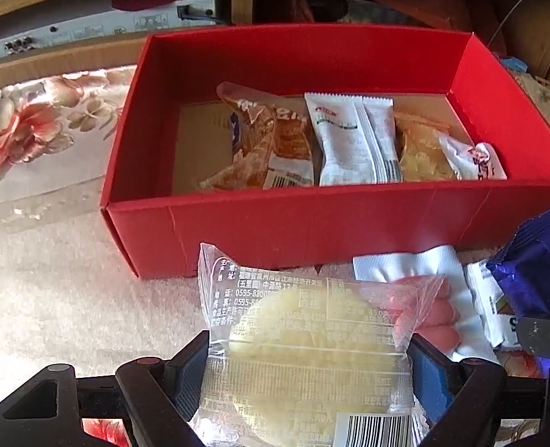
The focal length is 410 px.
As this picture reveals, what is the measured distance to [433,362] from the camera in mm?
105

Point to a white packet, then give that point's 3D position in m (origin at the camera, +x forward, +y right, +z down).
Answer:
(351, 139), at (0.287, 0.053, -0.060)

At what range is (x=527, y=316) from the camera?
0.468 ft

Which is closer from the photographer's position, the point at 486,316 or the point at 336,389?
the point at 336,389

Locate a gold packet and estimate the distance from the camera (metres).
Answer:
[425,150], 0.295 metres

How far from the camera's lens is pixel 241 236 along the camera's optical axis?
21.6 cm

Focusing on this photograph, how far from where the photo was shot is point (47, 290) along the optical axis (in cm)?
23.7

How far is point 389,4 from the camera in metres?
0.404

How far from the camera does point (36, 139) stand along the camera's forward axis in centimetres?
32.5

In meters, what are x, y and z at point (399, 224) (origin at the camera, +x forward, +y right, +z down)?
(0.221, 0.069, 0.000)

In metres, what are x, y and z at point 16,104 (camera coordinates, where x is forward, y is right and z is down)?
(0.352, -0.268, -0.124)

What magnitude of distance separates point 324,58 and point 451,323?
23.3 centimetres

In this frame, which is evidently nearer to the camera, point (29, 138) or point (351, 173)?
point (351, 173)

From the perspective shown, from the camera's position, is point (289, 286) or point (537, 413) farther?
point (289, 286)

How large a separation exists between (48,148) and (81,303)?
162mm

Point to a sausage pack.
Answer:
[425,302]

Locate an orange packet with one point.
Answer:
(271, 144)

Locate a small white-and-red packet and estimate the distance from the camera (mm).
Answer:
(472, 158), 280 mm

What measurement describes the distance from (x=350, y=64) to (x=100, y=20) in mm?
252

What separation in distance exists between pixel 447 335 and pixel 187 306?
0.149 m

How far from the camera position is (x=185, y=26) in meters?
0.366

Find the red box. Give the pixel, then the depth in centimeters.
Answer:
(342, 219), 21.2 centimeters

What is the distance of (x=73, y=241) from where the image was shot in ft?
0.852
